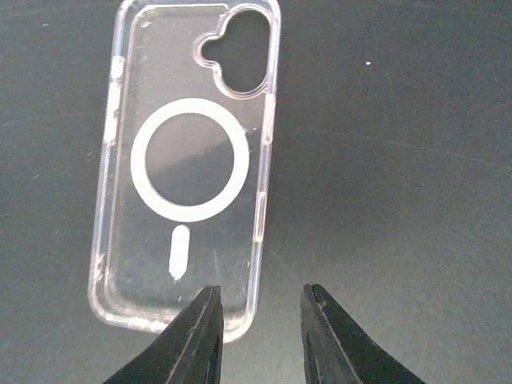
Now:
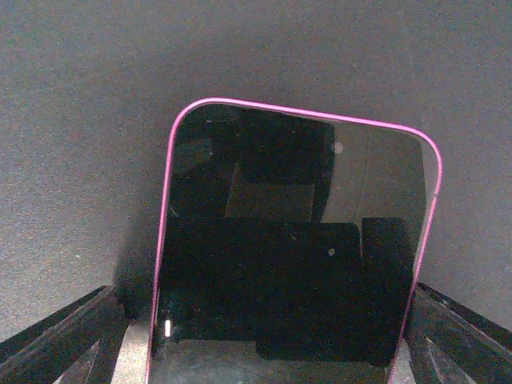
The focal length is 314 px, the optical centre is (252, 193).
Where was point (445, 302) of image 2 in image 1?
on the gripper
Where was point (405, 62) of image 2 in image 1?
out of view
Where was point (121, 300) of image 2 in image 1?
on the gripper
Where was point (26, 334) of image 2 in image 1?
on the gripper
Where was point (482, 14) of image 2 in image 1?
out of view
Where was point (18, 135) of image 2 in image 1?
out of view
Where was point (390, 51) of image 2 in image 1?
out of view
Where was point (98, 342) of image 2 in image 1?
on the gripper
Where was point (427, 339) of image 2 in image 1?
on the gripper
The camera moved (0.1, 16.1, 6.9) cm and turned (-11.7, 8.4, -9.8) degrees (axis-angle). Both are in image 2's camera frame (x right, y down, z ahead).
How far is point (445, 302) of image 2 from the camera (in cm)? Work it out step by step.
Match in image 1: it moves with the camera, so can't triangulate
Estimated depth ≈ 7.7 cm
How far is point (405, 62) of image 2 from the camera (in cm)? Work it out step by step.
Match in image 1: out of view, so can't triangulate
Estimated depth ≈ 8.8 cm
